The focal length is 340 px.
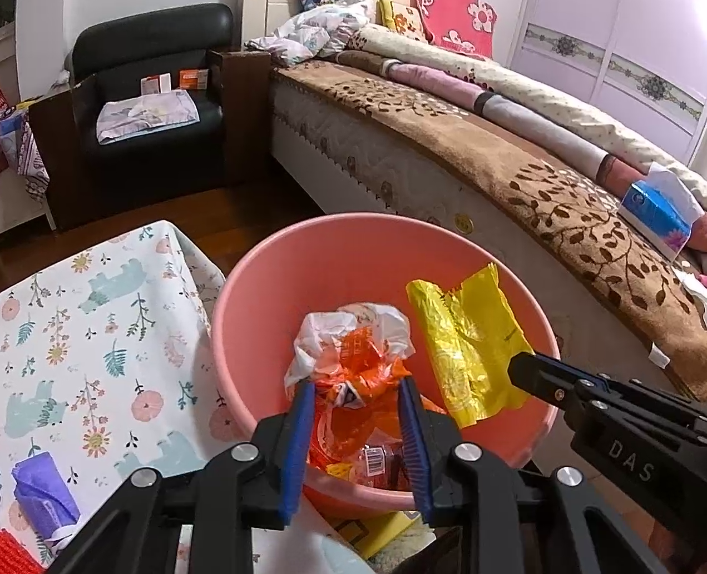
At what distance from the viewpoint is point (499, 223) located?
0.500 metres

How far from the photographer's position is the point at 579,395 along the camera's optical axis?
11.1 centimetres

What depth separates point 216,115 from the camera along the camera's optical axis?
1.032 metres

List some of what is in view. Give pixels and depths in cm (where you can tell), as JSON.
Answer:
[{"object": "floral tablecloth", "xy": [77, 324], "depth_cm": 19.8}, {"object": "pink bin", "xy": [333, 229], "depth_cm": 26.7}, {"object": "purple packet", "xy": [44, 496]}, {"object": "bed", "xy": [522, 185], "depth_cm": 46.7}]

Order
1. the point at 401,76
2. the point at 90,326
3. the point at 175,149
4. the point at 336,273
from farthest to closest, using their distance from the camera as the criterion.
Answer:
1. the point at 175,149
2. the point at 401,76
3. the point at 336,273
4. the point at 90,326

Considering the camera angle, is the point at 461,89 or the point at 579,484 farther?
the point at 461,89

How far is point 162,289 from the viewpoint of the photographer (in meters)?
0.228

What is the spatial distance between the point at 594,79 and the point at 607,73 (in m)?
0.127

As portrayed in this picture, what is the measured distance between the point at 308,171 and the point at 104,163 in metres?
0.722

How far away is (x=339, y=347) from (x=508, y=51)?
10.495 feet

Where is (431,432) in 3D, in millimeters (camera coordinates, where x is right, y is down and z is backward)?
(21, 39, -85)

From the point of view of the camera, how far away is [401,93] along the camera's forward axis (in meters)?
0.791

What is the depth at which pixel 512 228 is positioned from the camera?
1.579 feet

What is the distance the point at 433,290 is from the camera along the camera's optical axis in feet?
0.671

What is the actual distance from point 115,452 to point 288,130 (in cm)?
114.9

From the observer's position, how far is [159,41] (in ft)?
3.467

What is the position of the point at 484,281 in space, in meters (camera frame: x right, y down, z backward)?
(0.080, -0.004, -0.200)

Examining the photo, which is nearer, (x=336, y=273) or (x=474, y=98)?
(x=336, y=273)
